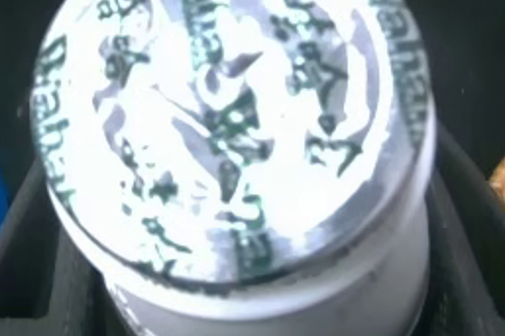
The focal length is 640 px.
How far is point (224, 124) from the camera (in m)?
0.063
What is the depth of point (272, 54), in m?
0.065
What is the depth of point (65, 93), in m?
0.068
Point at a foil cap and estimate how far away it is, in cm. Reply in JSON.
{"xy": [232, 93], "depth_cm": 6.4}
